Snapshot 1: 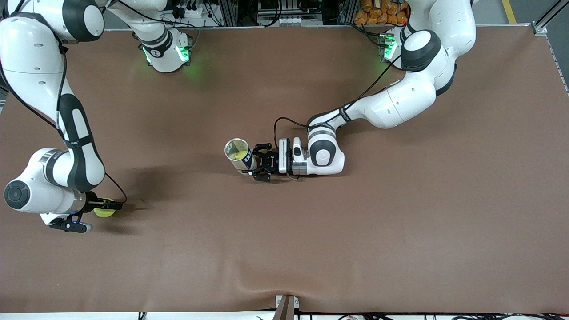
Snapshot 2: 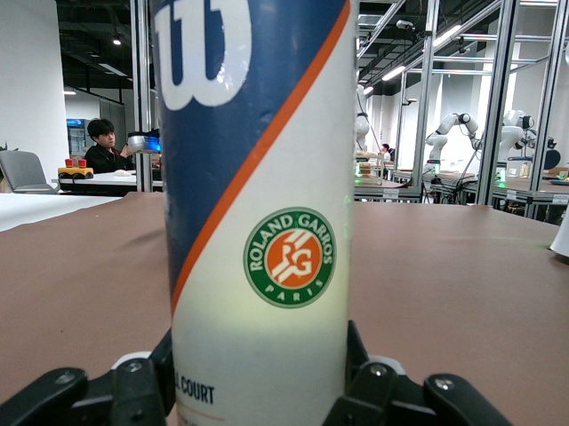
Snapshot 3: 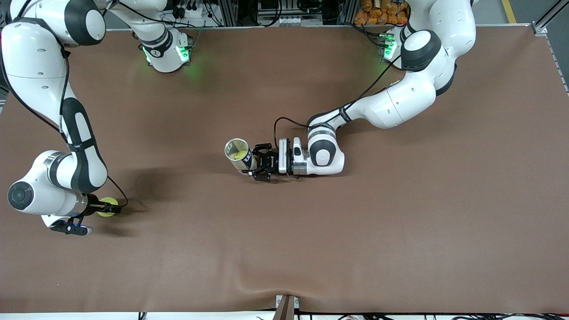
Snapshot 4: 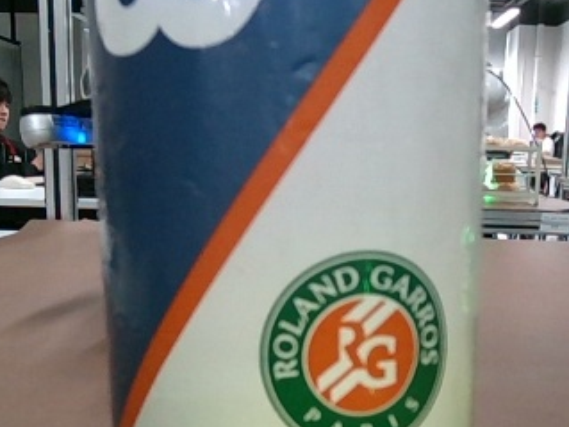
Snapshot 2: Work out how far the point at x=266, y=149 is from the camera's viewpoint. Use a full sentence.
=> From the lens, the point at x=266, y=149 is about 0.088 metres away.
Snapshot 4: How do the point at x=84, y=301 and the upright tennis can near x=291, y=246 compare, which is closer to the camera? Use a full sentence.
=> In the comparison between the point at x=84, y=301 and the upright tennis can near x=291, y=246, the closer to the camera is the upright tennis can near x=291, y=246.
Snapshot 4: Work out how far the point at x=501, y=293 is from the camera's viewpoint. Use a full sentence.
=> The point at x=501, y=293 appears at a camera distance of 0.725 metres.
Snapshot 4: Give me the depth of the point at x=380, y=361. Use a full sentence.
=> The distance between the lens and the point at x=380, y=361 is 0.094 metres.
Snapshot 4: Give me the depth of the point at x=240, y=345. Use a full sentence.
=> The distance between the lens and the point at x=240, y=345 is 0.093 metres.
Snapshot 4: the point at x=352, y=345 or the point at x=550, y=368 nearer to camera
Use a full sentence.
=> Comparing the point at x=352, y=345 and the point at x=550, y=368, the smaller distance from the camera belongs to the point at x=352, y=345.
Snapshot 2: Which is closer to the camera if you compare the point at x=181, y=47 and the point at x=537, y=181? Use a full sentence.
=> Out of the point at x=181, y=47 and the point at x=537, y=181, closest to the camera is the point at x=181, y=47.
